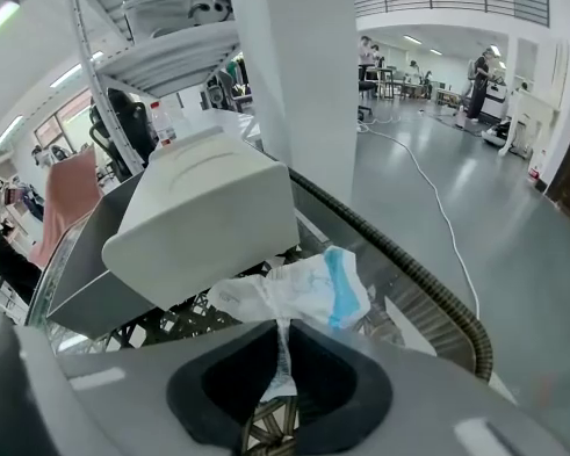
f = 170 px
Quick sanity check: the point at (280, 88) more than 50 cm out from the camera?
Nope.

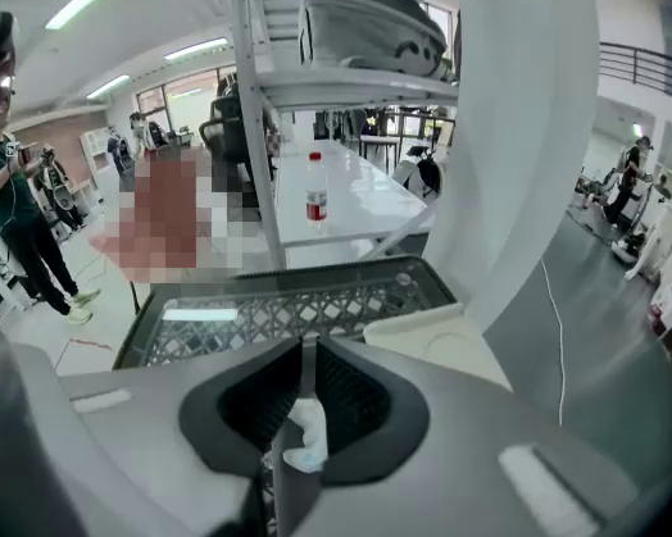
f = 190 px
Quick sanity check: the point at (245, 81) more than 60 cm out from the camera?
Nope.

